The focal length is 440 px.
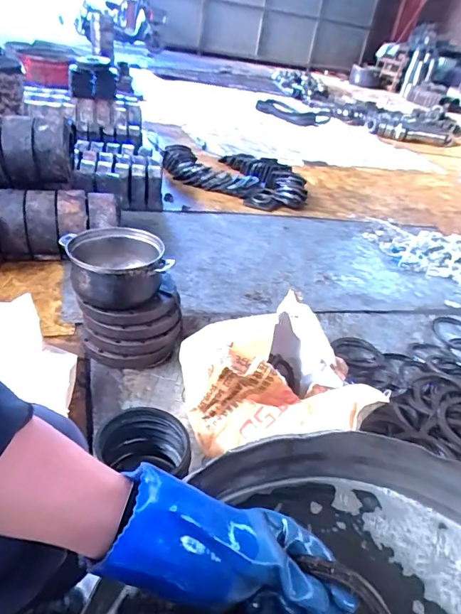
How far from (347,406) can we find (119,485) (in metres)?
0.542

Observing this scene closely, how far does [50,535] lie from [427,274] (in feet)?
4.824

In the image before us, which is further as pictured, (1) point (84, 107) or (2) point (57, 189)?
(1) point (84, 107)

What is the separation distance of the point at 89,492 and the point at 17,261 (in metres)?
1.146

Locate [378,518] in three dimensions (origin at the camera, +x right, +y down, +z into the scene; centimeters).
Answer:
(17.8, 25.4, 52.6)

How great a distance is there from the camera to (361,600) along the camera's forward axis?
1.186 ft

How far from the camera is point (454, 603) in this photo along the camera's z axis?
18.30 inches

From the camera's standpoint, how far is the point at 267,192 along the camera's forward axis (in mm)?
1837

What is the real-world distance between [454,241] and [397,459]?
130.2 cm

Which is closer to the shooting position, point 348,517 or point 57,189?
point 348,517

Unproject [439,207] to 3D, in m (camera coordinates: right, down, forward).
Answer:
(0.944, -0.452, 1.984)

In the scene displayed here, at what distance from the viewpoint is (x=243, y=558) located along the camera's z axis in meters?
0.339

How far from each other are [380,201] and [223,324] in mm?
1290

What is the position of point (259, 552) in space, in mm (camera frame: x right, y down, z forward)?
(23, 193, 345)

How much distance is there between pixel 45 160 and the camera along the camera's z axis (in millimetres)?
1243

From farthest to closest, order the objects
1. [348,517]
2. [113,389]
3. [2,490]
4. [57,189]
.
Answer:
[57,189] → [113,389] → [348,517] → [2,490]

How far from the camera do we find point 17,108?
61.94 inches

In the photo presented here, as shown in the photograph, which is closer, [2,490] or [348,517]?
[2,490]

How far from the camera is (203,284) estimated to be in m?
1.339

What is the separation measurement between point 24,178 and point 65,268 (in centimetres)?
28.8

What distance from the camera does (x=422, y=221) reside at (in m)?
1.912

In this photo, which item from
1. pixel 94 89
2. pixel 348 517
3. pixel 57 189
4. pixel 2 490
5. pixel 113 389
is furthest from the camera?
pixel 94 89

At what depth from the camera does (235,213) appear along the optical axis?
173.9 cm
